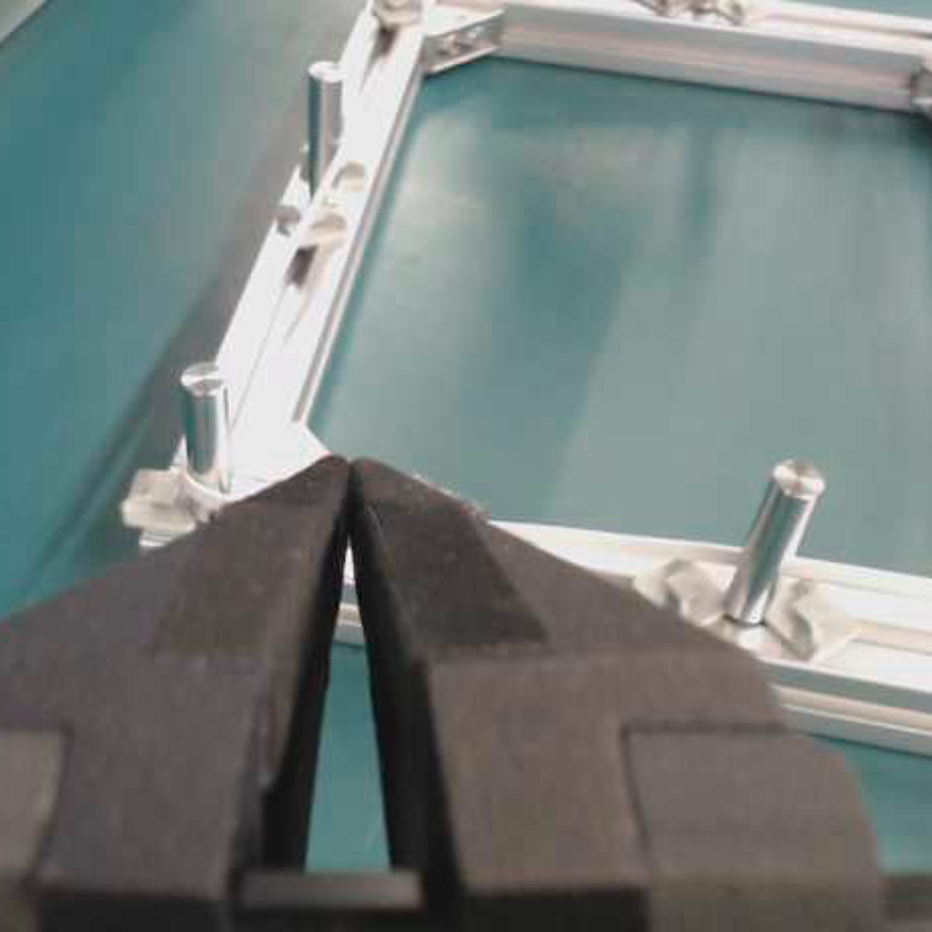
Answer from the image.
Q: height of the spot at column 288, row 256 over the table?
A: 0.030 meters
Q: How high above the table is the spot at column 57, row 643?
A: 0.242 meters
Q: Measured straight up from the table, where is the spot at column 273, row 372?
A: 0.023 meters
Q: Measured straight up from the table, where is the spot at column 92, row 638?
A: 0.242 meters
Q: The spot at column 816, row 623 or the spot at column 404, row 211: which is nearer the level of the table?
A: the spot at column 404, row 211
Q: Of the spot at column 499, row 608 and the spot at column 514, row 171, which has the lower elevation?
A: the spot at column 514, row 171
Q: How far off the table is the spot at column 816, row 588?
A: 0.033 meters
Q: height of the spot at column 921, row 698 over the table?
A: 0.020 meters
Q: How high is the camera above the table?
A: 0.306 meters
